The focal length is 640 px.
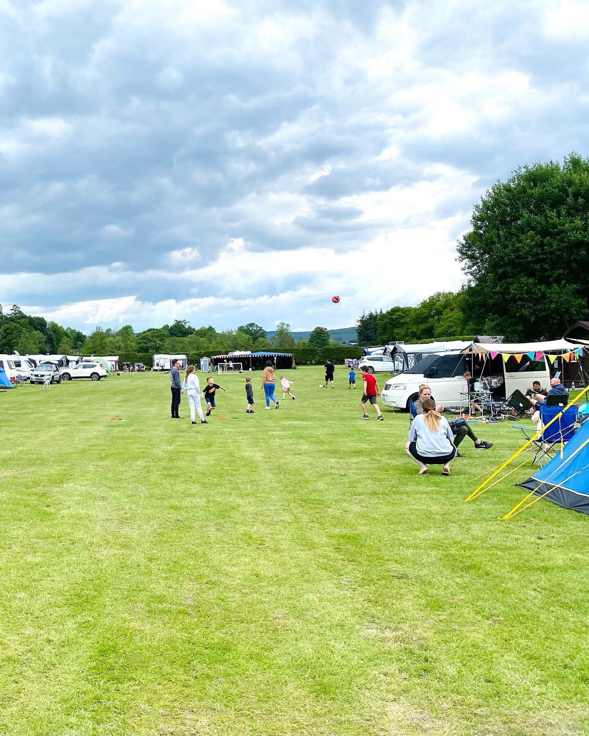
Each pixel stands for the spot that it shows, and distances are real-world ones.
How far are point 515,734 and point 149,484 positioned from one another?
22.7 ft

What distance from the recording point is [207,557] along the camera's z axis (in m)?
6.04

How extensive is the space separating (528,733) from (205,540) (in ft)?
12.8

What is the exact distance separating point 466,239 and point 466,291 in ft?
9.39

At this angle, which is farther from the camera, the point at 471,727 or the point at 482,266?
the point at 482,266

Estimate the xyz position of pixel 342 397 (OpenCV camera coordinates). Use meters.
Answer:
(2.11, 1.30, 28.16)

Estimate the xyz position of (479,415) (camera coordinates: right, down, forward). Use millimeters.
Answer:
(5645, 1444, 19609)

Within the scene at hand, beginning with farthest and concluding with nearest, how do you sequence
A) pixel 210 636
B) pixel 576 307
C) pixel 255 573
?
pixel 576 307
pixel 255 573
pixel 210 636

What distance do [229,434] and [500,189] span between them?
2426cm

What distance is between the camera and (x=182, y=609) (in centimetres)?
483

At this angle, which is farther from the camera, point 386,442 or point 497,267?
point 497,267

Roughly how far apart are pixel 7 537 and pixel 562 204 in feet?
101

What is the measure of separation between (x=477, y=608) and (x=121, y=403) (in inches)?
897

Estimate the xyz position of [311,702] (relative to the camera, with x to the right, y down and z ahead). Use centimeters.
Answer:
(10, 186, 357)

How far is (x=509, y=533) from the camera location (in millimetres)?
6812

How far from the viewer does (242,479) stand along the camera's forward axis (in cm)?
983

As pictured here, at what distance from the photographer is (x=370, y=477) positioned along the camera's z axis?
9.88 meters

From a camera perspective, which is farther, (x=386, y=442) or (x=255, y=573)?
(x=386, y=442)

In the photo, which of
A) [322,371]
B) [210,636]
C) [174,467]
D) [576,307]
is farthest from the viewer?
[322,371]

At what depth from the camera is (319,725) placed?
3.36 meters

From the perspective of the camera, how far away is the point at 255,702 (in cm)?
357

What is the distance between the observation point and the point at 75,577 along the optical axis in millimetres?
5516

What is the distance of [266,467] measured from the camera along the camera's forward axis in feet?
35.5
